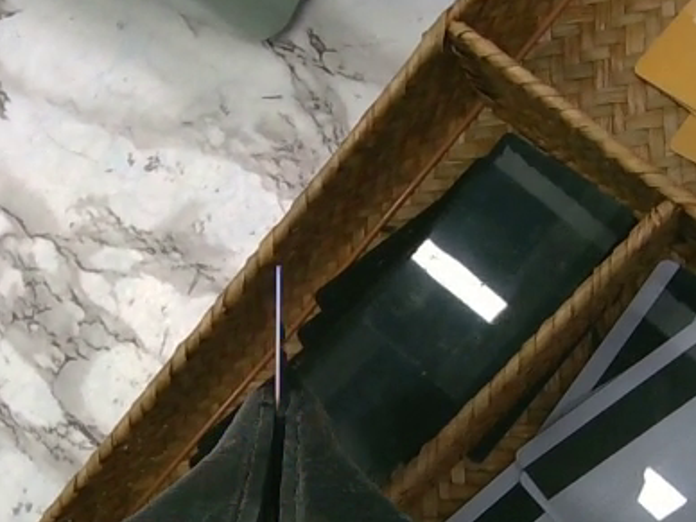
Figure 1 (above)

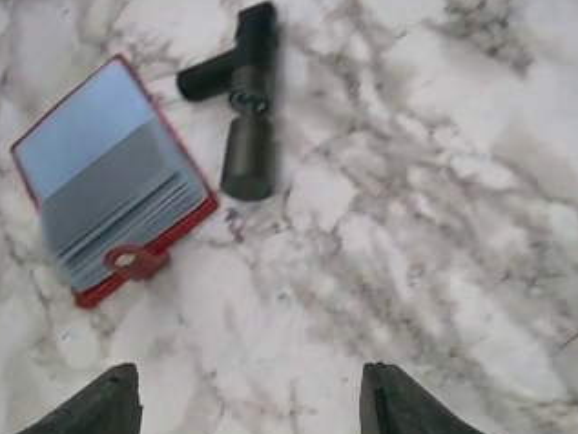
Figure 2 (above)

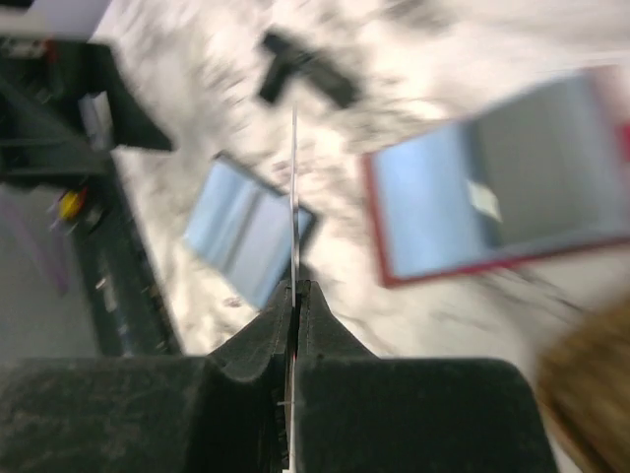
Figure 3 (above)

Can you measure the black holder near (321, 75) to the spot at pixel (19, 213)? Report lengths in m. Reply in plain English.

Looks like 0.719 m.

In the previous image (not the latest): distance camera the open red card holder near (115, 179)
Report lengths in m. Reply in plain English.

Approximately 0.427 m.

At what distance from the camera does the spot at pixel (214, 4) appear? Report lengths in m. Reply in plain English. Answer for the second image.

It's 0.491 m away.

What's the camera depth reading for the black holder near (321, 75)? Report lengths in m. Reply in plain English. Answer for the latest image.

Close to 0.307 m.

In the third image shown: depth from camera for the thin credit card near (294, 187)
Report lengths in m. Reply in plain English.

The camera is 0.342 m from the thin credit card near (294, 187).

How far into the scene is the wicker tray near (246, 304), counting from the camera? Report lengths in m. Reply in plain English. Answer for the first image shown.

I'd estimate 0.236 m.

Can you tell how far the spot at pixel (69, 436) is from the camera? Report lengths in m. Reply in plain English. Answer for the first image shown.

0.318 m, roughly.

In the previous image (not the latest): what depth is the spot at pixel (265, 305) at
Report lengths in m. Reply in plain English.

Somewhere near 0.371 m.

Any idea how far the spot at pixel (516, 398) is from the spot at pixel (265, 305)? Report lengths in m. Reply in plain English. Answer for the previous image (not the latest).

It comes to 0.134 m.

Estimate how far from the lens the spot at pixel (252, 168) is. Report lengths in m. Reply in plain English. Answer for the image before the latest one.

The depth is 0.382 m.

